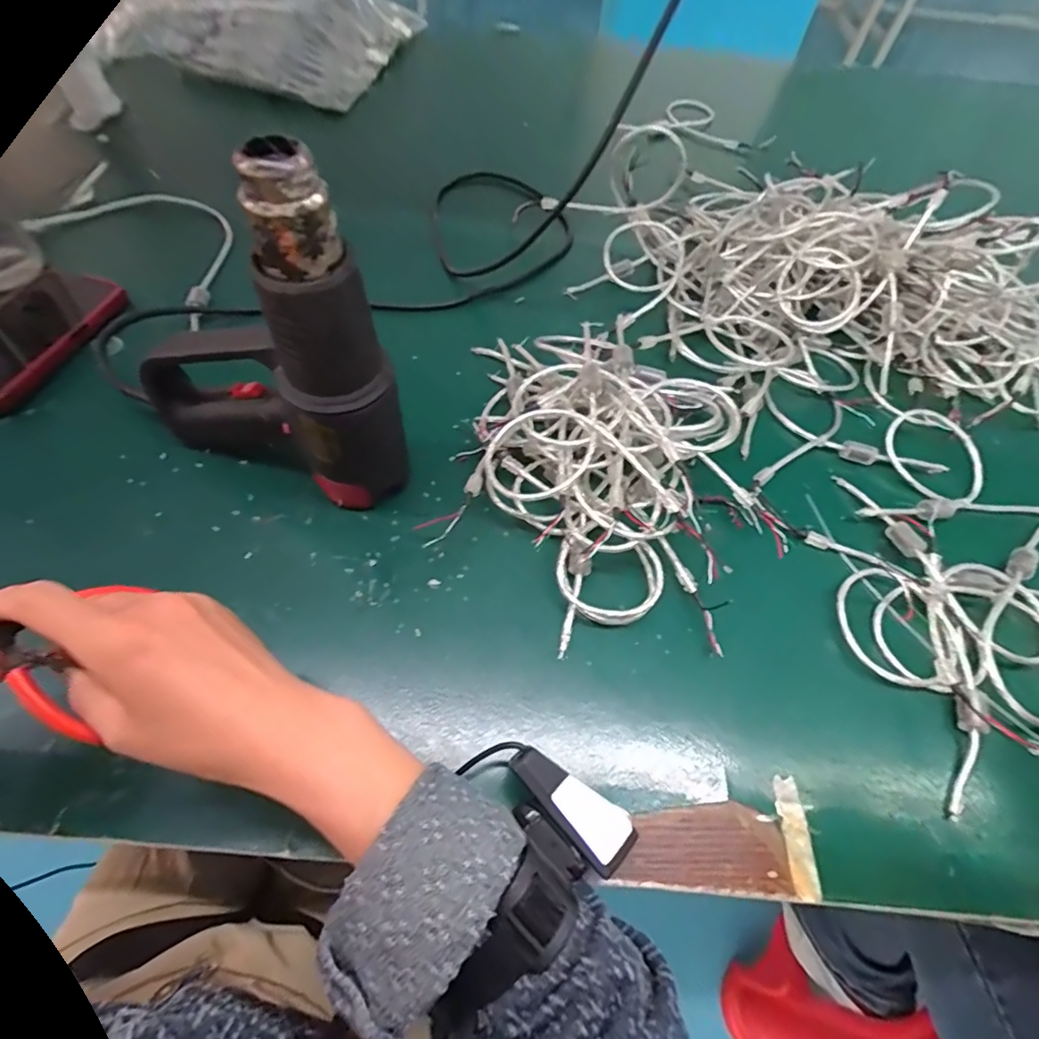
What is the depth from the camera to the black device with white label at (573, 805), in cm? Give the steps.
Edge pixels: (525, 748), (625, 858)
Actual size across the line of sight ≈ 7.7 cm
Size in pixels = √((625 − 525)² + (858 − 748)²) = 149 px
Focal length ≈ 520 px
Depth = focal length × actual size / size in pixels = 520 × 7.7 / 149 = 26.9 cm
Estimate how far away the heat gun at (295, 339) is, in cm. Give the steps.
Edge pixels: (243, 143), (369, 509)
Actual size across the line of sight ≈ 23.5 cm
Size in pixels = √((369 − 243)² + (509 − 143)²) = 387 px
Depth = focal length × actual size / size in pixels = 520 × 23.5 / 387 = 31.6 cm
